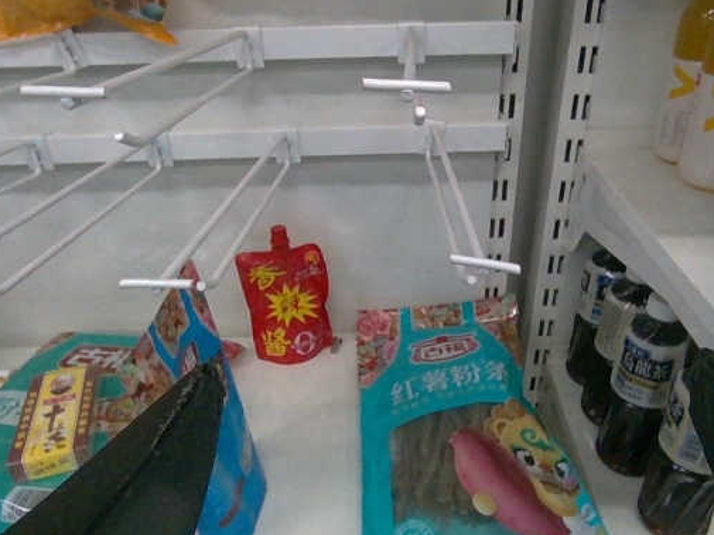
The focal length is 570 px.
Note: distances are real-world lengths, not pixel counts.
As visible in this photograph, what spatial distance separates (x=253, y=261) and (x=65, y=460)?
250 mm

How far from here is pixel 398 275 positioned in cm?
69.3

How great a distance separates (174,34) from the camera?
1.731 ft

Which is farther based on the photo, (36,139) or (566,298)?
(566,298)

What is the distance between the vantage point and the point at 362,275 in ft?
2.270

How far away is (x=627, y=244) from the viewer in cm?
47.2

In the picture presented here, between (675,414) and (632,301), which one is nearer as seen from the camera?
(675,414)

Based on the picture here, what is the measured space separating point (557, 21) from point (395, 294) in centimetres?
35.7

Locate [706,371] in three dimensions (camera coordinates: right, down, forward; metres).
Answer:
(0.059, 0.018, 0.092)

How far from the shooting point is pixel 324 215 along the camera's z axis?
0.649m

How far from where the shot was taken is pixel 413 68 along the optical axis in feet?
1.743

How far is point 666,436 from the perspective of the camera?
473 mm

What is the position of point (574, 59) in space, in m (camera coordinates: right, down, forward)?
(0.221, -0.213, 0.560)

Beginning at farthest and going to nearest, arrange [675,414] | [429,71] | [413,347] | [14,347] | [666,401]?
[14,347]
[413,347]
[429,71]
[666,401]
[675,414]

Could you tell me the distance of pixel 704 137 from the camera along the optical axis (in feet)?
1.533

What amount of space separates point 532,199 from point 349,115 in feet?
0.801

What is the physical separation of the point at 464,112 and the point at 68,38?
381 millimetres

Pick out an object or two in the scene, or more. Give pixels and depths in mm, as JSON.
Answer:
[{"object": "teal packet", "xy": [481, 459], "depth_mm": 483}]
